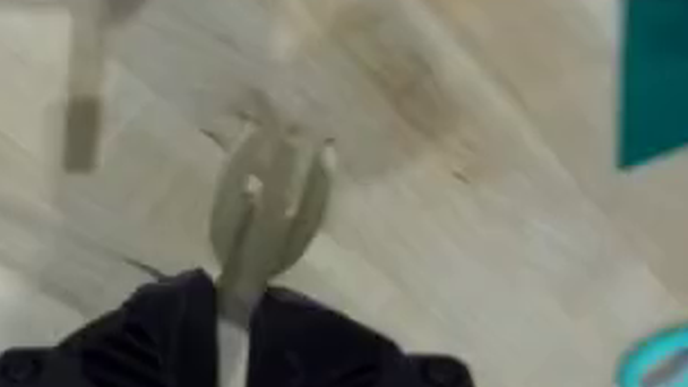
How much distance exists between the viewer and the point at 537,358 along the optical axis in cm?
45.0

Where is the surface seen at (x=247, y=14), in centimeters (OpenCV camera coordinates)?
(-3.4, -6.3, 29.5)

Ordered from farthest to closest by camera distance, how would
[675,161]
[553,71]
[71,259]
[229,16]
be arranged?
[675,161] → [553,71] → [71,259] → [229,16]

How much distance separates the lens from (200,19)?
11.35 inches

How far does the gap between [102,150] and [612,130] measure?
22.4cm

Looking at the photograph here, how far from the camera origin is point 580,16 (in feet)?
1.148

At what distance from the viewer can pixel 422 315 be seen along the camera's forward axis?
0.401 metres

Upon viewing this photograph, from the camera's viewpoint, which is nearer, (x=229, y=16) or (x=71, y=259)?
(x=229, y=16)

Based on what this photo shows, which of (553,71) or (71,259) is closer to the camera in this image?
(71,259)

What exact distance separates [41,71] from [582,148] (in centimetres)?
23.6

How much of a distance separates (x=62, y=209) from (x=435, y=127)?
0.154 m

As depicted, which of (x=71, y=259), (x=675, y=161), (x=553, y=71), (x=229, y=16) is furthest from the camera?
(x=675, y=161)

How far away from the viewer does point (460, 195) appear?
374 mm

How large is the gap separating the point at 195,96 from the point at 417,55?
0.288ft

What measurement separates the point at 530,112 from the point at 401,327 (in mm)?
115

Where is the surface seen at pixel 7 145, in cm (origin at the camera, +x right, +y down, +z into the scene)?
(-11.9, -1.7, 28.3)

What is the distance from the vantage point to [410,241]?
14.81 inches

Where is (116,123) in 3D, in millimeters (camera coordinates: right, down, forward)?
(-82, -26, 293)

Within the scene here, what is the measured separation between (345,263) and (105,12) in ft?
0.506

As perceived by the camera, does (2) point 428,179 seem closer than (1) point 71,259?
No

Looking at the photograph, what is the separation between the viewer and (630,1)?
35.5 cm

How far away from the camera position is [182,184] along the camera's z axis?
0.317m

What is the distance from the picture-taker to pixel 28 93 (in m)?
0.277
